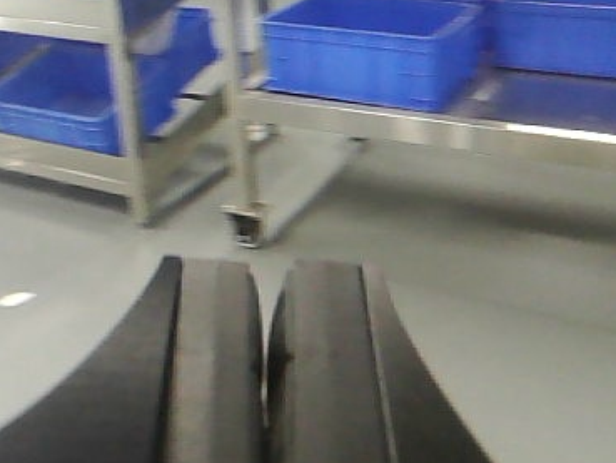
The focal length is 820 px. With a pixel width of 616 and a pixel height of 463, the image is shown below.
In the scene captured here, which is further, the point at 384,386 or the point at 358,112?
the point at 358,112

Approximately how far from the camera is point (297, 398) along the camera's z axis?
0.092 m

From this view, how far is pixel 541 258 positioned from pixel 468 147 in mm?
455

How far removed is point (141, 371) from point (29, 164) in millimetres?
2219

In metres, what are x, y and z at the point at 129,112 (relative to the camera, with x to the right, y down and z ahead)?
(-0.424, -0.281, 1.918)

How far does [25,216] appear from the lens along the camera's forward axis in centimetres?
215.4

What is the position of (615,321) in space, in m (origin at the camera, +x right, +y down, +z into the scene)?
(0.607, 0.174, 1.729)

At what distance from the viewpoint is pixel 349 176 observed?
2.328 metres

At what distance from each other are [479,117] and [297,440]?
158.7 cm

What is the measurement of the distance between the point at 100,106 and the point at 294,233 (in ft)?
2.312

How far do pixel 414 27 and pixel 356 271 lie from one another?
1.887 meters

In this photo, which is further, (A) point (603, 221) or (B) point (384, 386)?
(A) point (603, 221)

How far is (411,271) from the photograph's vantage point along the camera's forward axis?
1.895m

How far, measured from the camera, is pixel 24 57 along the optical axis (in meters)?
2.286

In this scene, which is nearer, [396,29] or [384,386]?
[384,386]

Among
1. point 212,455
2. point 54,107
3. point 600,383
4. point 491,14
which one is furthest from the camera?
point 54,107

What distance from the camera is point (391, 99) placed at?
5.472 feet

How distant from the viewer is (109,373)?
0.302 ft

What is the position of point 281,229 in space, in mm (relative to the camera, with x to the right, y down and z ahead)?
(-66, -4, 2067)

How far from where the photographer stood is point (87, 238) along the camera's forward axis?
204.5cm

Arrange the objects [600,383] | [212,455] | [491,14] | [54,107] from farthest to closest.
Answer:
[54,107] → [491,14] → [600,383] → [212,455]

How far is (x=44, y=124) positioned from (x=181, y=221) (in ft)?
1.418

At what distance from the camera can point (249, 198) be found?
6.339 feet
